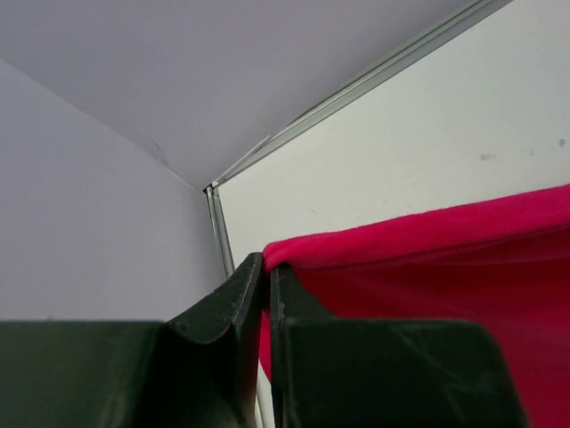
**How far does the camera sit from the spot at pixel (500, 140)?
[A] 52 cm
[B] 37 cm
[C] 26 cm**
[A] 52 cm

**what depth is the spot at pixel (192, 280) at
[A] 113 cm
[B] 68 cm
[C] 187 cm**
[B] 68 cm

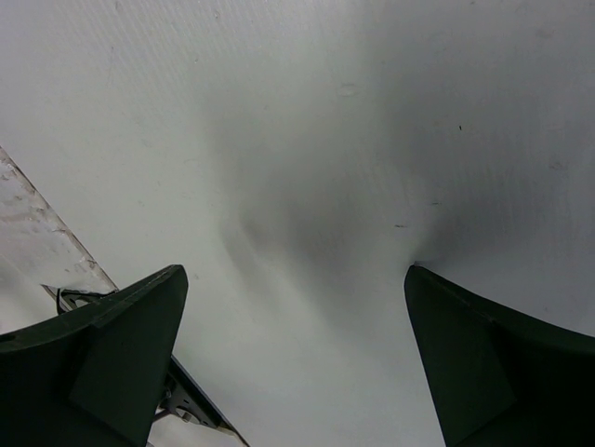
**How far does the camera sit from the spot at pixel (578, 194)?
[A] 10 cm
[B] 21 cm**
[A] 10 cm

**what depth is the spot at pixel (91, 390) at
[A] 13 cm
[B] 33 cm
[C] 21 cm
[D] 8 cm**
[D] 8 cm

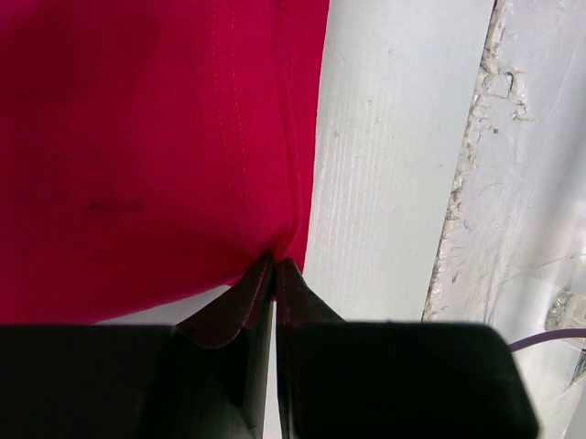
**How far does the camera sit from the spot at pixel (244, 265)?
[A] 4 cm
[B] 7 cm
[C] 10 cm
[D] 16 cm**
[D] 16 cm

**what depth is the spot at pixel (493, 240) at
[A] 13 cm
[B] 3 cm
[C] 6 cm
[D] 29 cm**
[D] 29 cm

